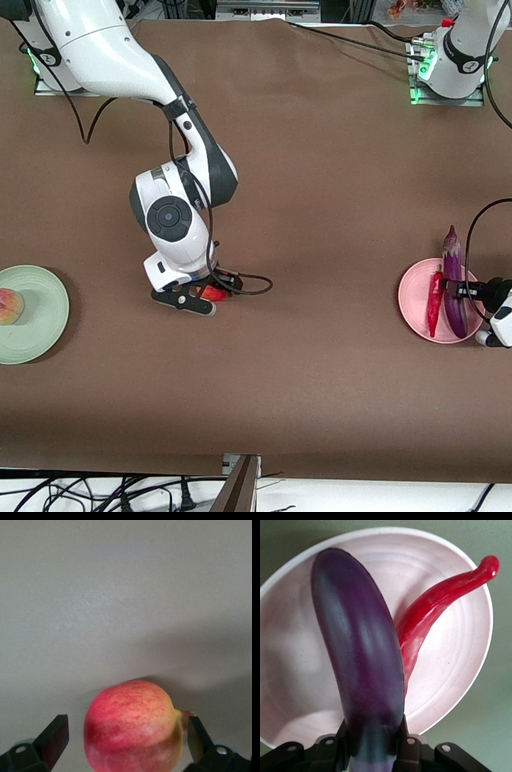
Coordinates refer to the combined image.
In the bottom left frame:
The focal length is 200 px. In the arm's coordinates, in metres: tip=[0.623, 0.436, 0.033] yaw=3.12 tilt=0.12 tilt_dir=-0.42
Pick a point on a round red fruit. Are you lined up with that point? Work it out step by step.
Round red fruit: pixel (131, 725)
Where the gripper would land: (129, 720)
Error right in the picture ~ 0.007 m
Error up in the picture ~ 0.011 m, ignoring height (the point only appears below the landing spot because of the viewpoint)
Picture right, in the arm's axes = (cos(yaw), sin(yaw)) = (cos(3.12), sin(3.12)) = (-1.000, 0.022)
Picture up, in the arm's axes = (-sin(yaw), cos(yaw)) = (-0.022, -1.000)
Move = error right * picture right + error up * picture up = 0.007 * (-1.000, 0.022) + 0.011 * (-0.022, -1.000) = (-0.007, -0.011) m
Target = tip + move = (0.623, 0.436) + (-0.007, -0.011) = (0.616, 0.425) m
Length of the move = sqrt((-0.007)**2 + (-0.011)**2) = 0.013 m
Lined up (within 0.02 m)? 0.013 < 0.02, so yes
